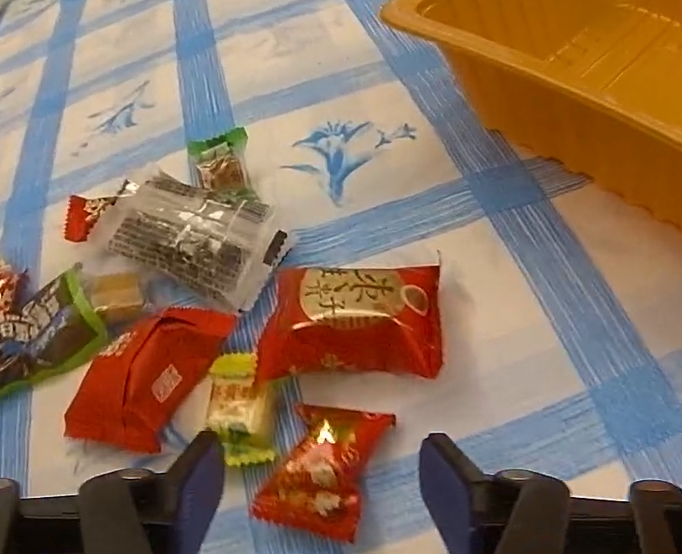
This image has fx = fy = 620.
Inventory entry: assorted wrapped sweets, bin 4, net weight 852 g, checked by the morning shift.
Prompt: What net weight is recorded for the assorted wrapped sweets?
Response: The recorded net weight is 852 g.

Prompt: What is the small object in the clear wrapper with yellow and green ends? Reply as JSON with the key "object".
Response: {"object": "wrapped candy"}

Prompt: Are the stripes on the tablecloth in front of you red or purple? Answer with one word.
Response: Blue

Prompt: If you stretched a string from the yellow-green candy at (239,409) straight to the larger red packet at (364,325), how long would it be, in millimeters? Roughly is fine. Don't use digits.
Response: Fifty-two millimetres.

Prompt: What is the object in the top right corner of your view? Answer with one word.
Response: Tray

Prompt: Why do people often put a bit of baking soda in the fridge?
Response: Baking soda helps absorb unpleasant smells inside the fridge.

